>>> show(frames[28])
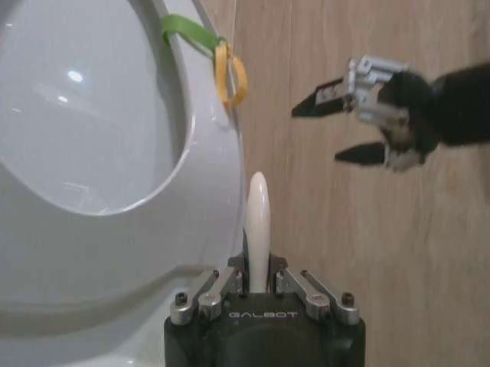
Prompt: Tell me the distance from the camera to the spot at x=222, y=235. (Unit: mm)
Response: 326

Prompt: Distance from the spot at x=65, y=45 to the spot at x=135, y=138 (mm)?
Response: 108

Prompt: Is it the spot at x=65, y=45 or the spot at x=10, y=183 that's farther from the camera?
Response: spot at x=65, y=45

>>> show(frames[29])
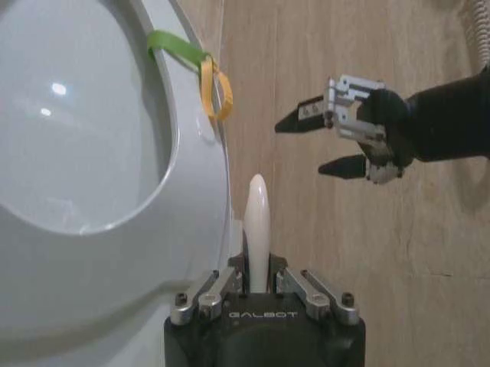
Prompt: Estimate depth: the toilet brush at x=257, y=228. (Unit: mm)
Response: 177

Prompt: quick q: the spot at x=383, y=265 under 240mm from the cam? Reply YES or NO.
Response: NO

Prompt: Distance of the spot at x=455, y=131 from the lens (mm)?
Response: 197

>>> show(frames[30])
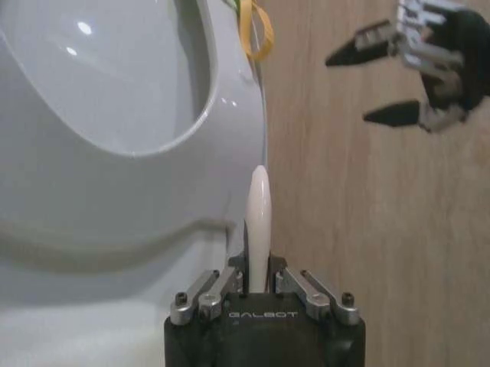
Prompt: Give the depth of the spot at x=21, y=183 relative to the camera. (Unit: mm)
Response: 176

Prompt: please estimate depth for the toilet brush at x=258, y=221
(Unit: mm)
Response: 176

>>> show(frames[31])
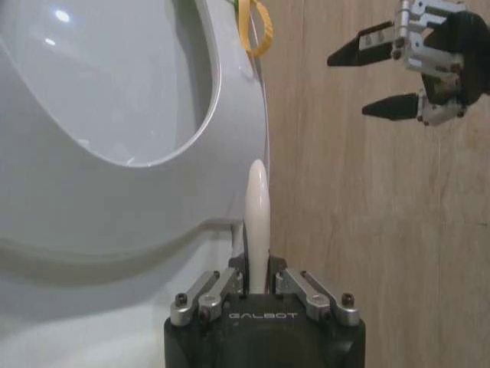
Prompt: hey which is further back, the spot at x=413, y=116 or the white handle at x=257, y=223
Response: spot at x=413, y=116

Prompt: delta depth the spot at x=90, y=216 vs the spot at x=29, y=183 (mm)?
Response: 31

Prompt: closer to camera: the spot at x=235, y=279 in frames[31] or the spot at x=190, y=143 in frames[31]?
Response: spot at x=235, y=279 in frames[31]

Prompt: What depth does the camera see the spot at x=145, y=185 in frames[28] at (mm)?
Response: 331

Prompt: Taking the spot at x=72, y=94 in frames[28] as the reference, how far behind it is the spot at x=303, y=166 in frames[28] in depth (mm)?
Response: 336

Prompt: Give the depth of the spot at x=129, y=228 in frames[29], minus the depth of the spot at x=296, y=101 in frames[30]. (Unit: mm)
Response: -418

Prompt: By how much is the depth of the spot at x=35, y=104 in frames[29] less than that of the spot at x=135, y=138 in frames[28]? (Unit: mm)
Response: 62

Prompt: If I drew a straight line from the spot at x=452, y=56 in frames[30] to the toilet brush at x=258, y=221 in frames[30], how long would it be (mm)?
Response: 175

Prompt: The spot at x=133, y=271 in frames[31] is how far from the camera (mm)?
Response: 254

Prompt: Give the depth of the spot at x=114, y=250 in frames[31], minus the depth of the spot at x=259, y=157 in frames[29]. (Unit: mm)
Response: -479

